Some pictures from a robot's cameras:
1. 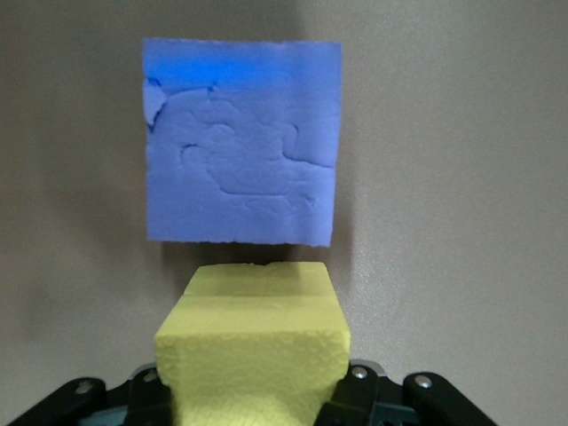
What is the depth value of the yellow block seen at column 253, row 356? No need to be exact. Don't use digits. four inches
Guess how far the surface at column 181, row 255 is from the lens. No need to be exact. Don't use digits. seven inches
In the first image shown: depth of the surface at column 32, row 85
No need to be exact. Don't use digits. six inches
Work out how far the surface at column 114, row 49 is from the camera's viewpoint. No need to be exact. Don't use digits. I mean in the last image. six inches
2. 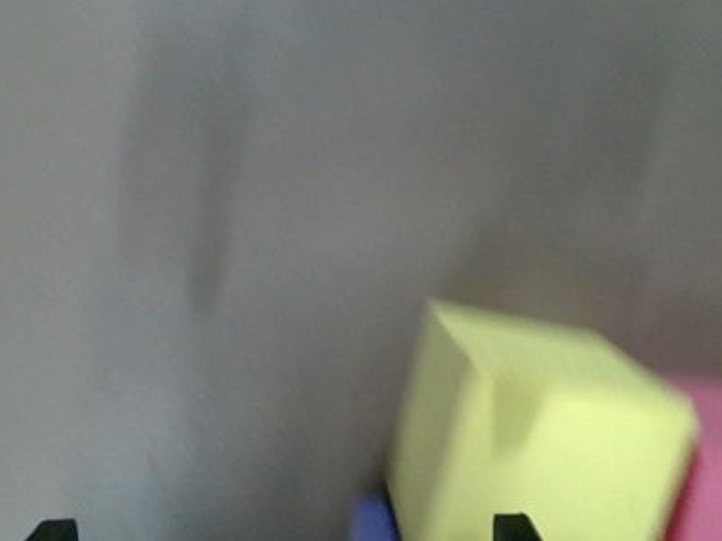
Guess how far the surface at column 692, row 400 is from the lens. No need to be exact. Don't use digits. nine inches
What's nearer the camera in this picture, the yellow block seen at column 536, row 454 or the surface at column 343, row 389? the yellow block seen at column 536, row 454
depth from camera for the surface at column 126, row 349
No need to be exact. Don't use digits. nine inches
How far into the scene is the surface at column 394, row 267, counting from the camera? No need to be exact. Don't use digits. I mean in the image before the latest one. seven inches
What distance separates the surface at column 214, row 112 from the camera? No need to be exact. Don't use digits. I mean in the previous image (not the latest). four inches
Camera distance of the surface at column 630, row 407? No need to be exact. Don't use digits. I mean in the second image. seven inches
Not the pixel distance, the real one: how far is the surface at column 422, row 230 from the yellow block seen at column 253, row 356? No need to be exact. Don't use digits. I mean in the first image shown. four inches
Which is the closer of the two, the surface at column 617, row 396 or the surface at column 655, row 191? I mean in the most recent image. the surface at column 617, row 396
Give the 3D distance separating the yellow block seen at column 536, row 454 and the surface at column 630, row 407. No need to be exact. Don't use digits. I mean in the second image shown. one inch
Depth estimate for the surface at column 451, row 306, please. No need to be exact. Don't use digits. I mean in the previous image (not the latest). seven inches
